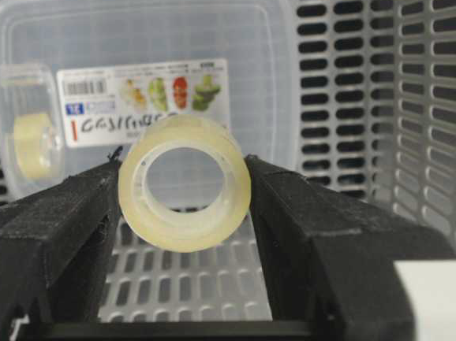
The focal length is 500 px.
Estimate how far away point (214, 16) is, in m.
0.331
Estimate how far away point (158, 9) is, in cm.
33.0
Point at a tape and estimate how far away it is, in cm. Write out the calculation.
Location: (174, 231)
Edges: (120, 205), (244, 163)
Apparent size = sqrt((244 - 120)**2 + (205 - 163)**2) = 131 px
Physical size ~ 4.1 cm
Distance from the camera = focal length * physical size / apparent size = 500 * 4.1 / 131 = 15.6 cm
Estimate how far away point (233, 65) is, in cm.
33.8
